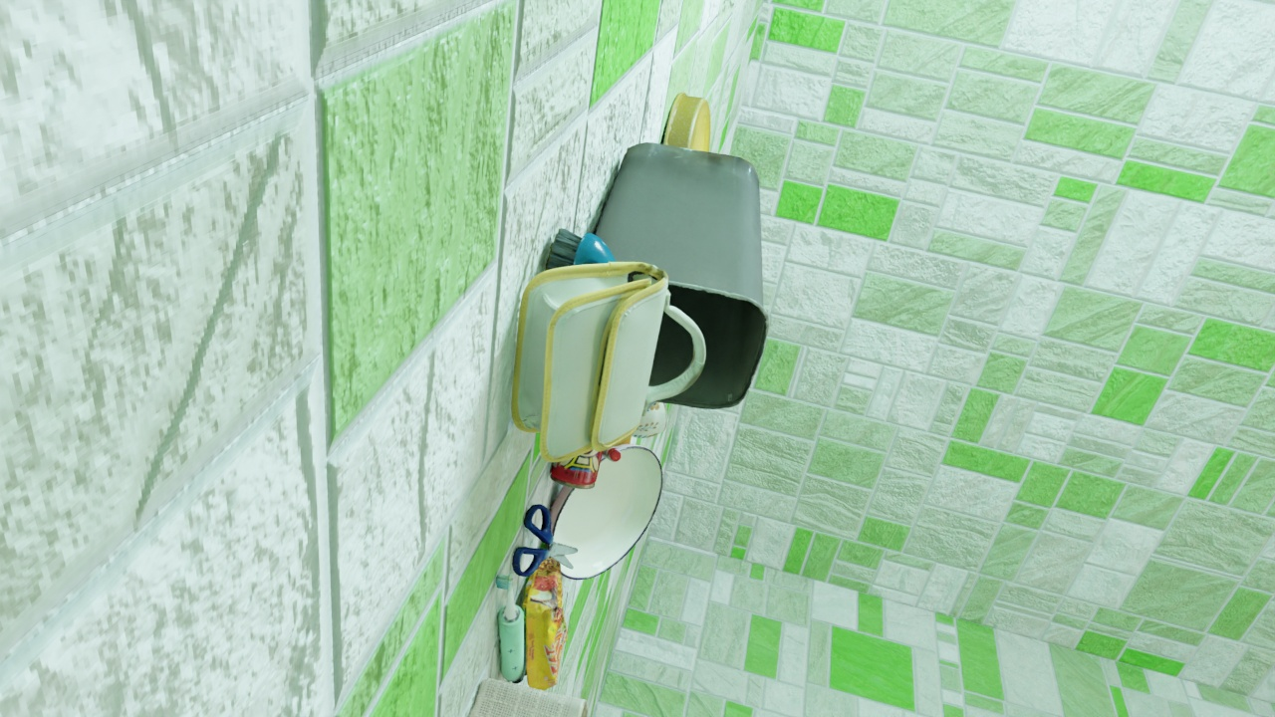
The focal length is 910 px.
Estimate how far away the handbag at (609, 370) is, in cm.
76.6
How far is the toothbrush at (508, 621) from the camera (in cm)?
96.5
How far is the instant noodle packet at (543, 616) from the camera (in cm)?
106.7
